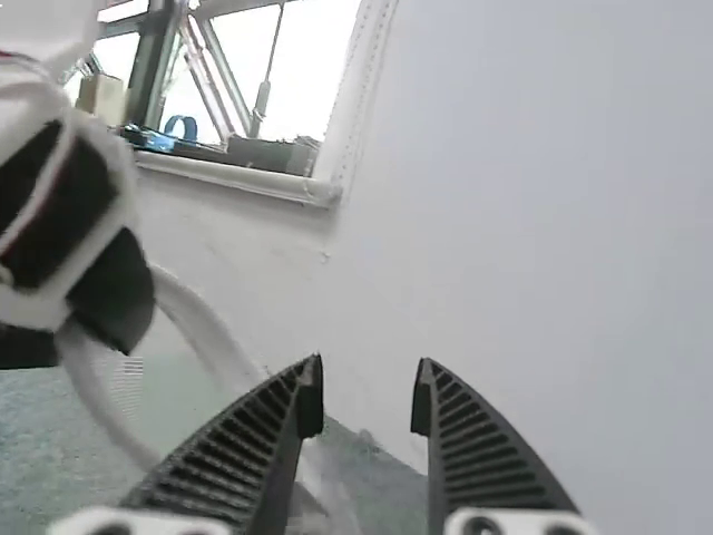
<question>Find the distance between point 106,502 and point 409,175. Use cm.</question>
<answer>about 44.1 centimeters</answer>
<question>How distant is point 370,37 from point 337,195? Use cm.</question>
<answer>about 21.6 centimeters</answer>
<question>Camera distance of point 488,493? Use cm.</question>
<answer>about 8.2 centimeters</answer>
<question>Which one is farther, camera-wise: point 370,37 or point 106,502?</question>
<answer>point 370,37</answer>
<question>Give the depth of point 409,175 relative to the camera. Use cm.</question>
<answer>about 60.4 centimeters</answer>
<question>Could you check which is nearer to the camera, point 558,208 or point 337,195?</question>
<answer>point 558,208</answer>
